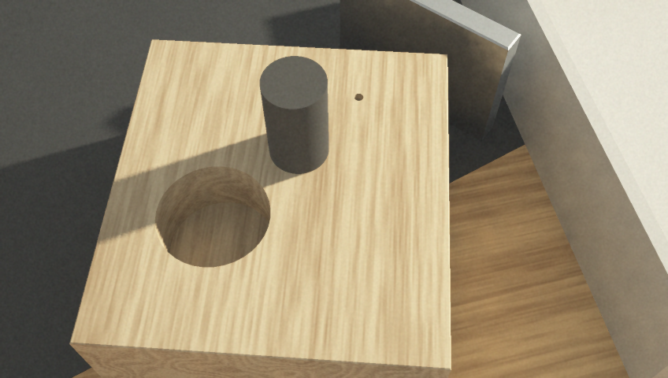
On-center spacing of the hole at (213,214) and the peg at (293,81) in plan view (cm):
4.6
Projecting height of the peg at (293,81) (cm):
4.4
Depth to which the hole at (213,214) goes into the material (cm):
3.0
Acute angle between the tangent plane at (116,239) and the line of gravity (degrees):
90
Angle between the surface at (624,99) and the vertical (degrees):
90
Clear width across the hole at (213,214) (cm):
4.6
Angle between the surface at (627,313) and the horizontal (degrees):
90
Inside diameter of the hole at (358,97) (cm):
0.4
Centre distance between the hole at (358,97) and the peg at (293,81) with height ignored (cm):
3.7
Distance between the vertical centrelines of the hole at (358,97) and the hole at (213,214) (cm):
8.3
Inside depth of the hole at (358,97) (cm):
0.3
